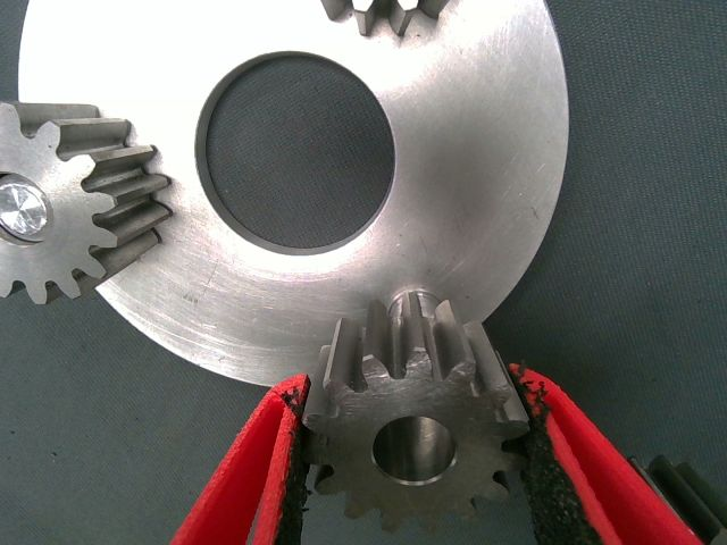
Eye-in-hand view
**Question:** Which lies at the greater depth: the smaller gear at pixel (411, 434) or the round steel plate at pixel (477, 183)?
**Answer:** The round steel plate.

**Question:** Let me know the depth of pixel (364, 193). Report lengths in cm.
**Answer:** About 11.9 centimetres.

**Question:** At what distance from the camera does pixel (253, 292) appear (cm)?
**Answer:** About 12.2 centimetres.

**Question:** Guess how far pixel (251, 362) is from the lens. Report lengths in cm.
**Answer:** About 13.0 centimetres.

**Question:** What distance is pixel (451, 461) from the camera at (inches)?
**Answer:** About 3.1 inches.

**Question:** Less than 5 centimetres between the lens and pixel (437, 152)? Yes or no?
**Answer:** No.

